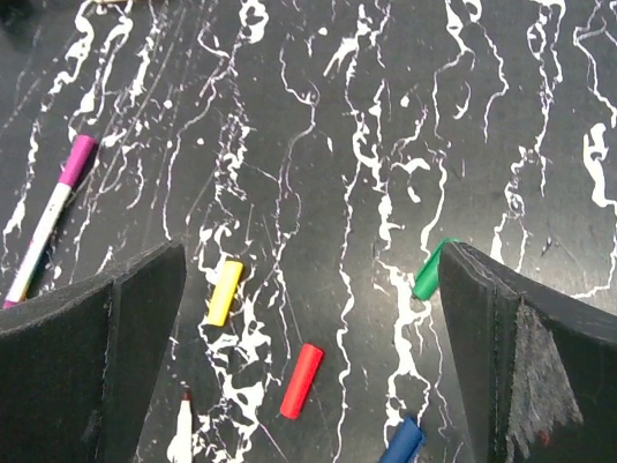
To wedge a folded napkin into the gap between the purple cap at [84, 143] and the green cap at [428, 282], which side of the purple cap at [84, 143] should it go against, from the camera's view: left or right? Right.
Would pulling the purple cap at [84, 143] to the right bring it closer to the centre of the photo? Yes.
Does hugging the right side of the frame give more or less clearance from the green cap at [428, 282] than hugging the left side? Less.
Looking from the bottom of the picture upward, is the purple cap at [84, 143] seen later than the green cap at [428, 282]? Yes.
